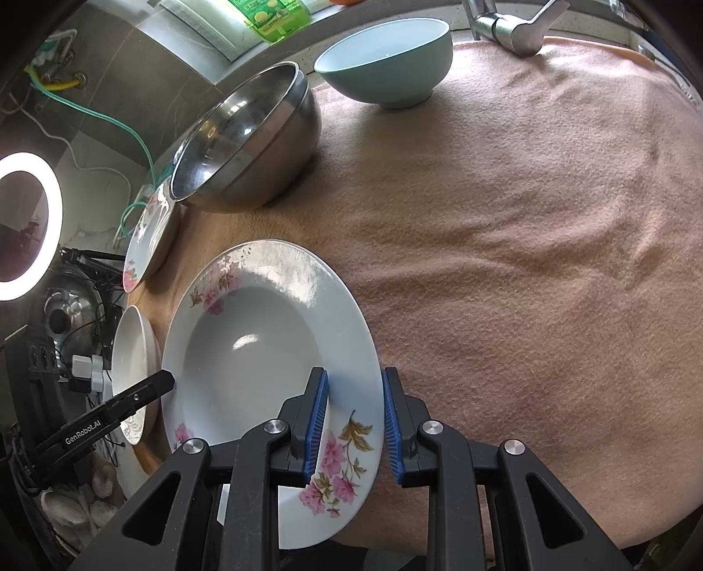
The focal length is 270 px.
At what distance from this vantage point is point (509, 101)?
0.132 m

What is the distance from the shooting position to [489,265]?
125mm

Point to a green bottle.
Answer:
[268,18]

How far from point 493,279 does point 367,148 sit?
0.130 metres

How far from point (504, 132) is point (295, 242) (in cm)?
16.6

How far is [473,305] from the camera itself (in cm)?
12.5

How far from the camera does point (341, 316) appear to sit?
0.411 ft

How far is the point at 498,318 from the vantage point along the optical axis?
4.62 inches

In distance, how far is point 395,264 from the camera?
0.482 feet

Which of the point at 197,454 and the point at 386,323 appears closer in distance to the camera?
the point at 197,454

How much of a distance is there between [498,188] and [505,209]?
0.014 meters

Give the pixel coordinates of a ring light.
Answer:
(27, 224)

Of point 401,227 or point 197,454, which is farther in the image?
point 401,227

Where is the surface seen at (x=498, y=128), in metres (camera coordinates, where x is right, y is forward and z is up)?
(0.097, 0.134, 0.118)

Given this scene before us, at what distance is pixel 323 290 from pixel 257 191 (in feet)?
0.308

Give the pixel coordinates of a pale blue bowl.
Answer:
(386, 64)

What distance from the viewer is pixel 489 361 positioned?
115mm

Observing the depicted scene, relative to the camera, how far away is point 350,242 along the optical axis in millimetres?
162

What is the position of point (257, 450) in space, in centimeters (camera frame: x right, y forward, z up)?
(-2.7, 6.6, -4.1)

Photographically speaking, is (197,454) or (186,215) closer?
(197,454)
